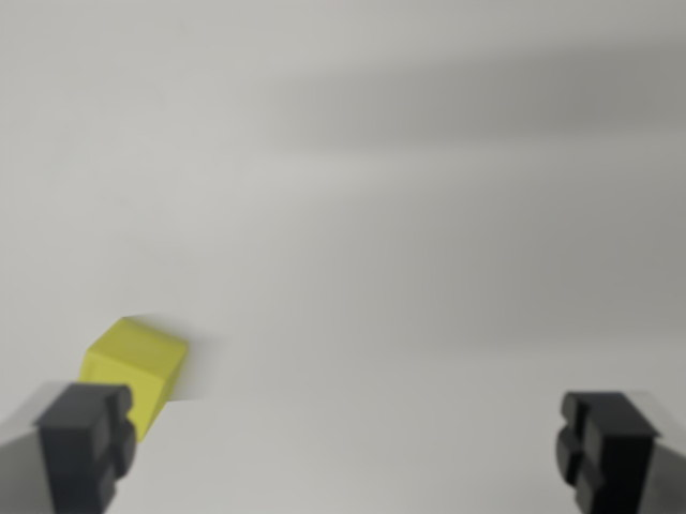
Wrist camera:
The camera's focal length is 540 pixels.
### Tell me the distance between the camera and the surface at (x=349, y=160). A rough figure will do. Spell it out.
Fifteen inches.

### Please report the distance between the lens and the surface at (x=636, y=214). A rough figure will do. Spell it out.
Fifteen inches.

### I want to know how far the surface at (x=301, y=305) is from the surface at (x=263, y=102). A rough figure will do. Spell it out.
Six inches.

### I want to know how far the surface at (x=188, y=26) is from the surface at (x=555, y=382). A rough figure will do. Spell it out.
Fourteen inches.

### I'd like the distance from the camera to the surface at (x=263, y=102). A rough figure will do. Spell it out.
Fourteen inches.

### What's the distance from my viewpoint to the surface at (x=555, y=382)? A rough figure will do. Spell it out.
Sixteen inches.

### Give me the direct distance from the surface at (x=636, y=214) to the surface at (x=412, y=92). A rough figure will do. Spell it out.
Seven inches.

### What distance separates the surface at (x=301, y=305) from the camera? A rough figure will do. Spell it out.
Sixteen inches.

